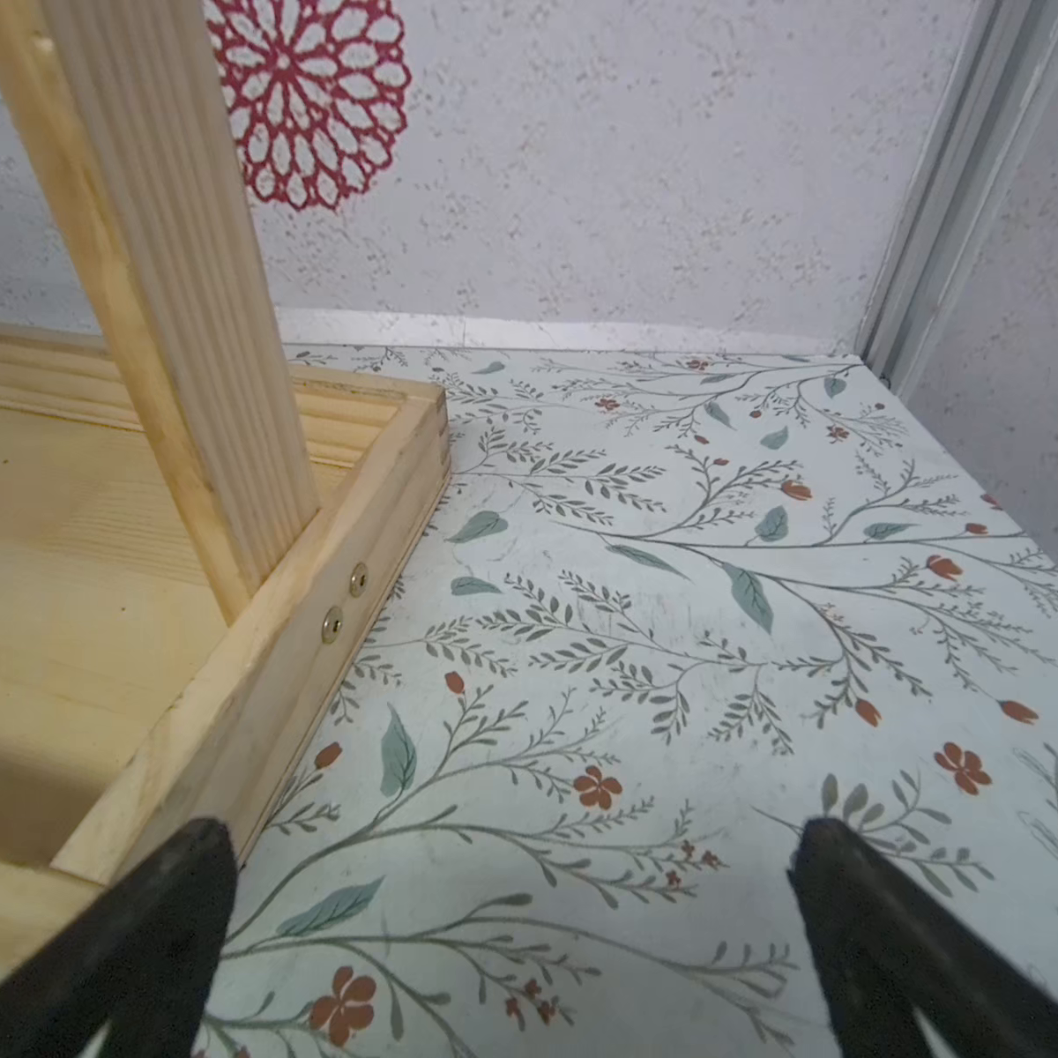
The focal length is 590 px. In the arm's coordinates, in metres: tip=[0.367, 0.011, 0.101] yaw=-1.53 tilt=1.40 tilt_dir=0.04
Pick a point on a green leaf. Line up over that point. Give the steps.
Green leaf: pixel (353, 897)
Where the gripper would land: (515, 1046)
Error right in the picture: about -0.048 m
Error up in the picture: about 0.030 m
Picture right, in the arm's axes = (cos(yaw), sin(yaw)) = (cos(-1.53), sin(-1.53)) = (0.041, -0.999)
Picture up, in the arm's axes = (-sin(yaw), cos(yaw)) = (0.999, 0.041)
Move = error right * picture right + error up * picture up = -0.048 * (0.041, -0.999) + 0.030 * (0.999, 0.041) = (0.028, 0.049) m
Target = tip + move = (0.367, 0.011) + (0.028, 0.049) = (0.395, 0.060) m
Distance to move = sqrt(0.028^2 + 0.049^2) = 0.056 m
Lined up before moving (within 0.02 m)? 0.056 >= 0.02, so no
